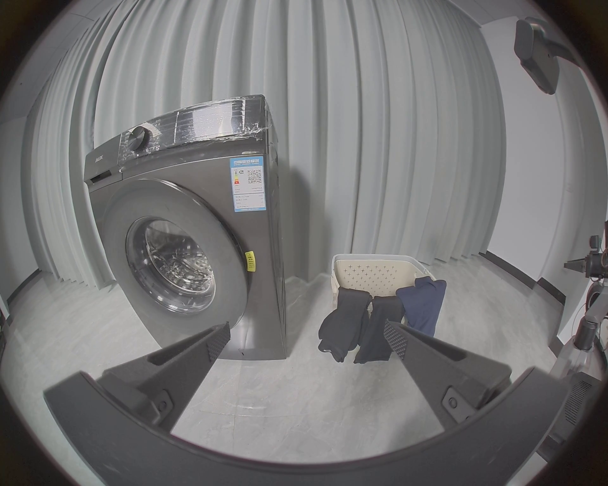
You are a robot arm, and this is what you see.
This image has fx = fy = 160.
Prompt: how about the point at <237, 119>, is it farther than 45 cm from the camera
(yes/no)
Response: No.

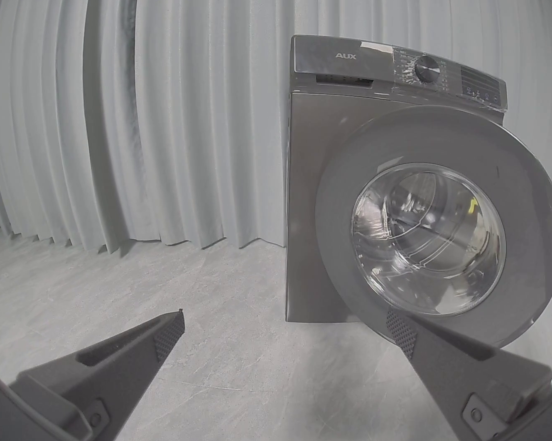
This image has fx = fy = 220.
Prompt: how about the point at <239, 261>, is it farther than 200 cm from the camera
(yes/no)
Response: No.

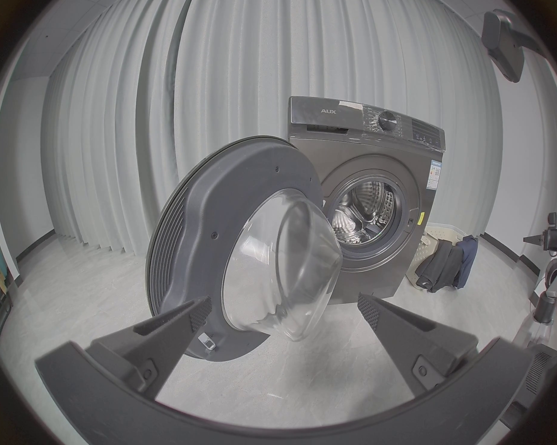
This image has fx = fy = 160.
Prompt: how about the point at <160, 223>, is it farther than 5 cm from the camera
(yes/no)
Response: Yes.

